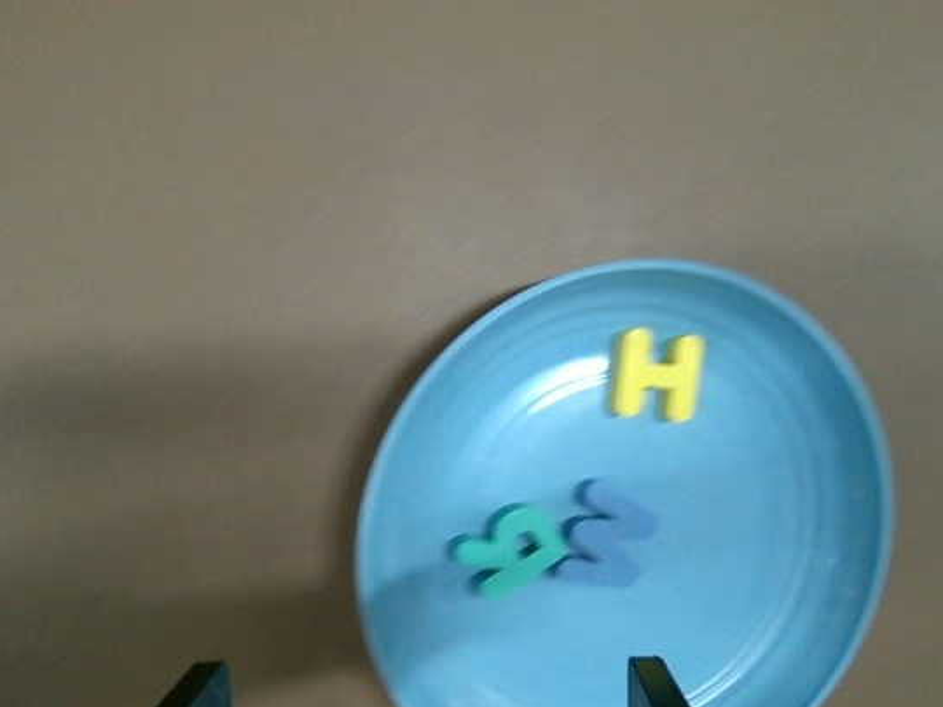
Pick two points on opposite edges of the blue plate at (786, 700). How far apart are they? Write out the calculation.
True size ≈ 19.7 cm
Edge pixels: (369, 649), (875, 413)
Apparent size = sqrt((875 - 369)^2 + (649 - 413)^2) = 558 px
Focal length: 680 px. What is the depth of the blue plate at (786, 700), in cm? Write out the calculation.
Distance from the camera = focal length * true size / apparent size = 680 * 19.7 / 558 = 24.0 cm
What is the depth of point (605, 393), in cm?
24.6
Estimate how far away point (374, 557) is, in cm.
21.8
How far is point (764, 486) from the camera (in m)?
0.263
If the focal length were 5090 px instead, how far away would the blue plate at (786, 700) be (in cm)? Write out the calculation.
Distance from the camera = focal length * true size / apparent size = 5090 * 19.7 / 558 = 179.7 cm
